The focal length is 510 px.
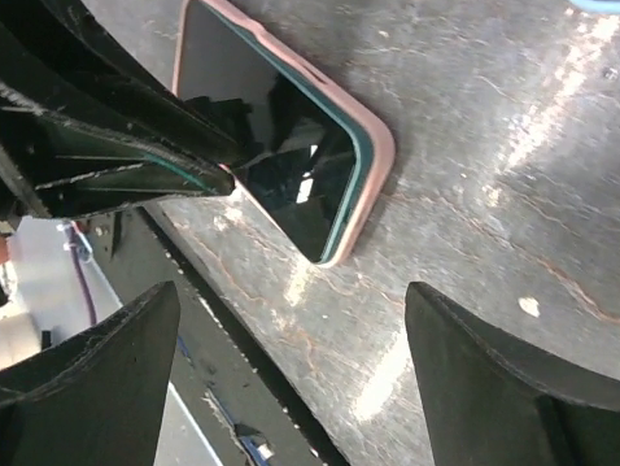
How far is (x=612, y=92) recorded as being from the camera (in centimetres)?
14.1

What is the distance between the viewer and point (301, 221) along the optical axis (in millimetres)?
233

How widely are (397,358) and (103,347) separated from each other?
0.524 ft

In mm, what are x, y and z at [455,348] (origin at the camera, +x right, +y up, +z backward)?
(30, -24, -105)

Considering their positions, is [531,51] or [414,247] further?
[414,247]

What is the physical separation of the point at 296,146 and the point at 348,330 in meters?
0.093

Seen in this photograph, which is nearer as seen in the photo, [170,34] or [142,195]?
[142,195]

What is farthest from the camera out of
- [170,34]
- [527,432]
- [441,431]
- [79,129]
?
[170,34]

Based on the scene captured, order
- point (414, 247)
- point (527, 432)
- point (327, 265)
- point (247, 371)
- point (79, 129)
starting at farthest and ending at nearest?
point (247, 371), point (327, 265), point (414, 247), point (79, 129), point (527, 432)

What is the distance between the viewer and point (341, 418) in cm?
27.2

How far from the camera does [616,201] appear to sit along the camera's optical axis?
147mm

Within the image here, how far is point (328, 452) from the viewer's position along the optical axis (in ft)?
0.950

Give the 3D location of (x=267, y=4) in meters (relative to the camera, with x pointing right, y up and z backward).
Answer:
(-0.020, 0.108, -0.236)

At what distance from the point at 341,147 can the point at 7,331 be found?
0.806m

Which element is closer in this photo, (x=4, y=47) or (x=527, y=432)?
(x=527, y=432)

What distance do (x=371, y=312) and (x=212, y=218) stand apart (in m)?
0.134

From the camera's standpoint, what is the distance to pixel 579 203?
15.5 centimetres

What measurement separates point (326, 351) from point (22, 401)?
0.687 ft

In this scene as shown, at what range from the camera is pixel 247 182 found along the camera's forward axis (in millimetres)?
260

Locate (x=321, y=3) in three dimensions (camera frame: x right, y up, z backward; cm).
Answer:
(0.5, 9.7, -21.1)

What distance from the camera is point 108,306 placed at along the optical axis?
513 mm

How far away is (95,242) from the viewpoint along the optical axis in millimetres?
479

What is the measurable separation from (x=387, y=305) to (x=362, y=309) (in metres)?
0.016
